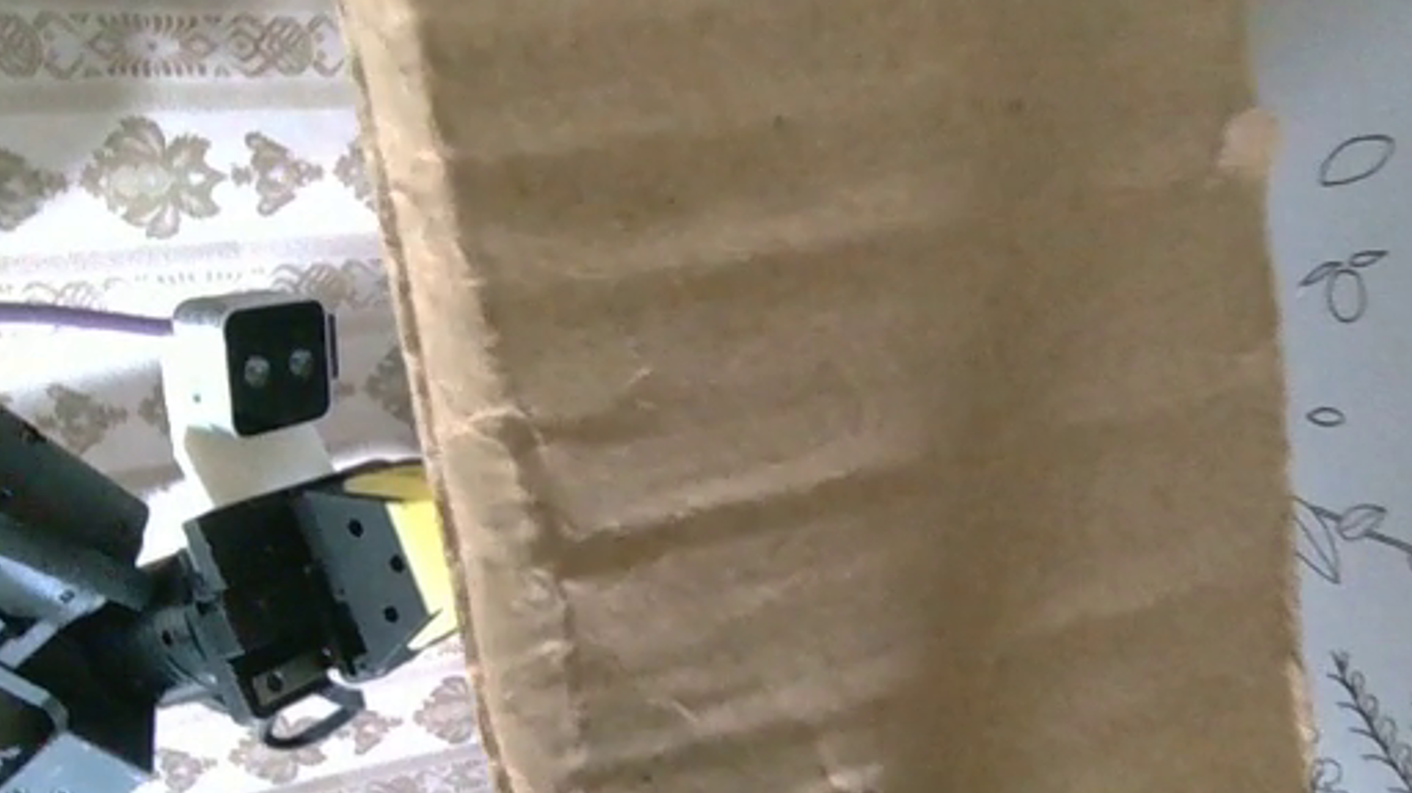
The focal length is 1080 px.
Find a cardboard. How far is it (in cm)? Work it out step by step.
Position in the image: (827, 243)
Edges: (461, 562), (1287, 497)
Apparent size = √((1287 - 461)² + (562 - 497)²) = 829 px
True size ≈ 5.7 cm
Depth = focal length · true size / apparent size = 1080 · 5.7 / 829 = 7.4 cm
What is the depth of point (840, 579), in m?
0.071
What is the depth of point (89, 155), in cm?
59.5
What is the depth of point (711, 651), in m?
0.071
